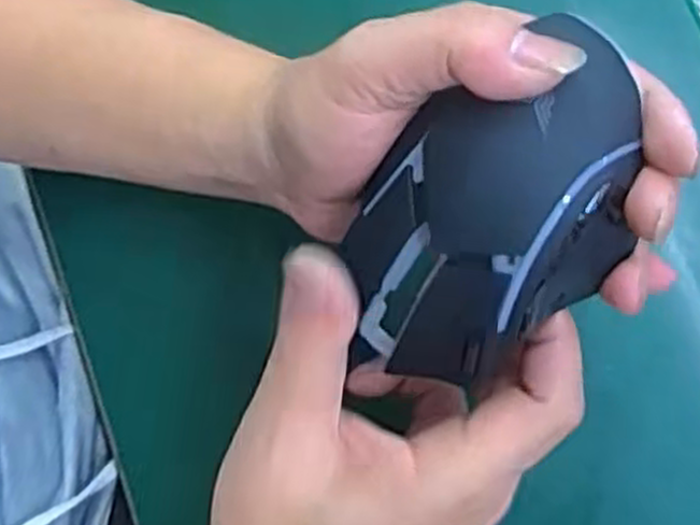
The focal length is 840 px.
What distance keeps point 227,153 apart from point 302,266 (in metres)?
0.065

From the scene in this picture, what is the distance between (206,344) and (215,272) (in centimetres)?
3.0

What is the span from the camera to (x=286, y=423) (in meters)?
0.270

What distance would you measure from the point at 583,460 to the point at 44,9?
268 mm

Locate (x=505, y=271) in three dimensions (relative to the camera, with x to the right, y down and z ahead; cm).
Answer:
(4.3, 0.2, 23.1)

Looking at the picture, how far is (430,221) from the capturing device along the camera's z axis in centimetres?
23.8

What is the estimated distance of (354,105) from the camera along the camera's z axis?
239mm

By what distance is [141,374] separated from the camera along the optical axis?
40.2 cm

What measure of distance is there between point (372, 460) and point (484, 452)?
34 millimetres

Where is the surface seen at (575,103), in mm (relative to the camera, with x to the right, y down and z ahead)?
(61, -43, 220)

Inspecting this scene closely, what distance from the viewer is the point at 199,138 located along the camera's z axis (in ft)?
0.992

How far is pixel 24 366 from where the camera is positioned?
0.443m

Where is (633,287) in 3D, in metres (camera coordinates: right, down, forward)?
(0.083, 0.008, 0.240)

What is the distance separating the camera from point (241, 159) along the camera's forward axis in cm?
29.5

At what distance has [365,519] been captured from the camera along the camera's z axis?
266 mm

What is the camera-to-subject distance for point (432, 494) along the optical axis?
0.852 ft

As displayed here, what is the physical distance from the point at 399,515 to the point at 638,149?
12.7 centimetres
